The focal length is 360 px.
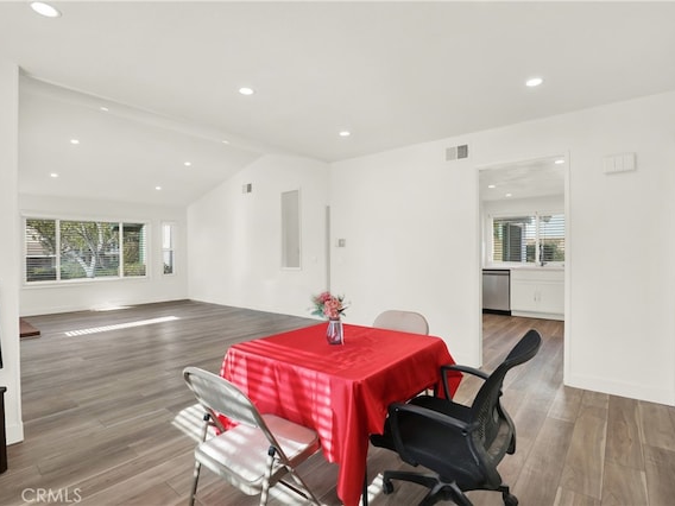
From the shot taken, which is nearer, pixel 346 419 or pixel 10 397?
pixel 346 419

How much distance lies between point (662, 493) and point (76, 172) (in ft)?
29.9

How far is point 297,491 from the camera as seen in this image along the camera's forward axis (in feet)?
6.14

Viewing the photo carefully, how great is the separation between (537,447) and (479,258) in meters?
2.19

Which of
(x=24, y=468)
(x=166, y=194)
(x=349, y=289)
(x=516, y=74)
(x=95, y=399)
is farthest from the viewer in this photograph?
(x=166, y=194)

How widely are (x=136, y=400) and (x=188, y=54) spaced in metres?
2.96

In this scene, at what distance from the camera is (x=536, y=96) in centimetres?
317

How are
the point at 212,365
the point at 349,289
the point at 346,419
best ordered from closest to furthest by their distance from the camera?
the point at 346,419, the point at 212,365, the point at 349,289

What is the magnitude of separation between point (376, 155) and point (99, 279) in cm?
756

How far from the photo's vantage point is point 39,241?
805cm

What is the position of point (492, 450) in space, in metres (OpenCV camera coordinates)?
(0.72, 0.91, 1.63)

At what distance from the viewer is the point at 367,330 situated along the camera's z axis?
8.83 ft

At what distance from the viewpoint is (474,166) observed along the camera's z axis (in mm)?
4157

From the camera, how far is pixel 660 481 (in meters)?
2.03

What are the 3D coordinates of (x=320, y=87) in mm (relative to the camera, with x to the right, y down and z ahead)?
(-143, -1415, 3045)

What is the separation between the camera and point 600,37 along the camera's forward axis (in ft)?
7.44

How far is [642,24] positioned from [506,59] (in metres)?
0.76

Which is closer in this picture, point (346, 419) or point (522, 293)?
point (346, 419)

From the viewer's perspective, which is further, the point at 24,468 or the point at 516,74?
the point at 516,74

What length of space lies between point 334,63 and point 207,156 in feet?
17.3

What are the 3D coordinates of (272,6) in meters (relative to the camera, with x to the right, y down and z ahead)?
(-0.36, -1.39, 2.02)

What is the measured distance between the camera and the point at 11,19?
219 cm

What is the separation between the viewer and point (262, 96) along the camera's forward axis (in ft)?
10.6
